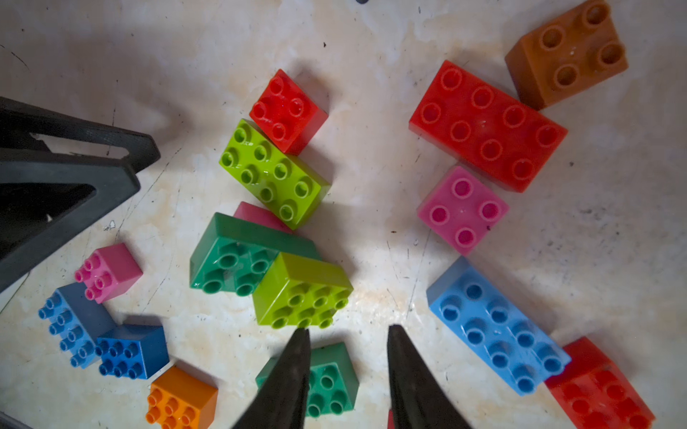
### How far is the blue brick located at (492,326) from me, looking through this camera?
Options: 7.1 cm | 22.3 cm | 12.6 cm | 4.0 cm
12.6 cm

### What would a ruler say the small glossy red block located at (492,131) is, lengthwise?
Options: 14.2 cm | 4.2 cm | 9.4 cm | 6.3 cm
6.3 cm

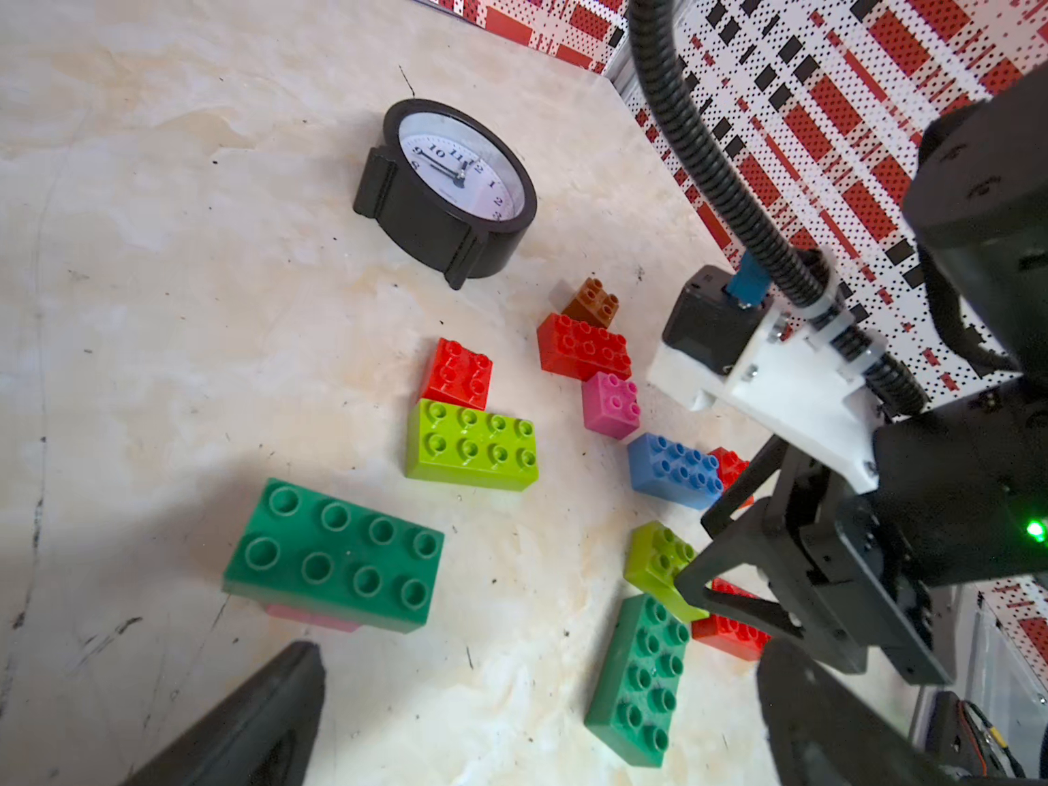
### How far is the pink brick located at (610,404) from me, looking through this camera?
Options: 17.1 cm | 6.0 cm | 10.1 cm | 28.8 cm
28.8 cm

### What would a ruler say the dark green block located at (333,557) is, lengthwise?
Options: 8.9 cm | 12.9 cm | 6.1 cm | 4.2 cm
6.1 cm

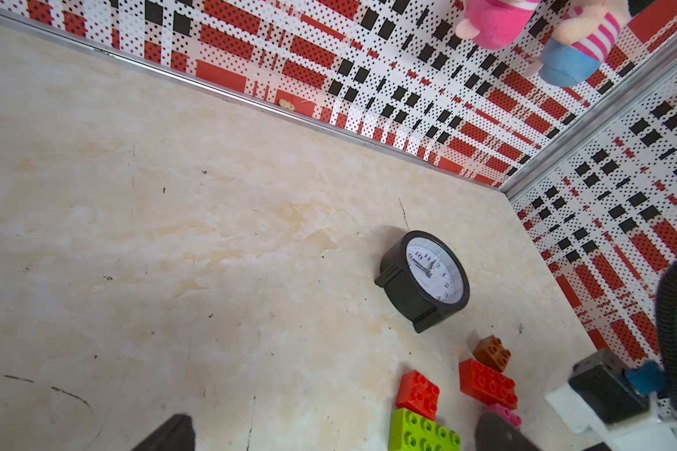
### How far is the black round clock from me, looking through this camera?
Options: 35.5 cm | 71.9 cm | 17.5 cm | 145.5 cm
35.5 cm

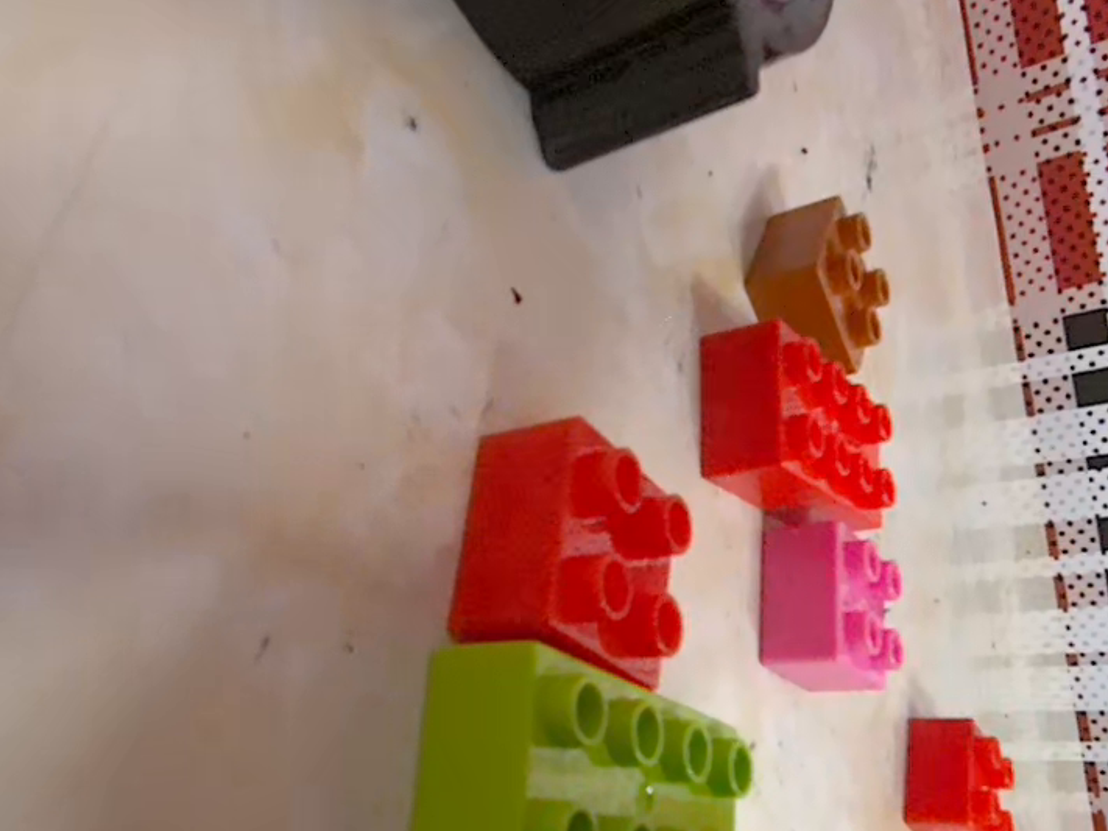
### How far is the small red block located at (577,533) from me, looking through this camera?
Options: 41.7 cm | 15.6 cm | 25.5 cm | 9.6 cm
15.6 cm

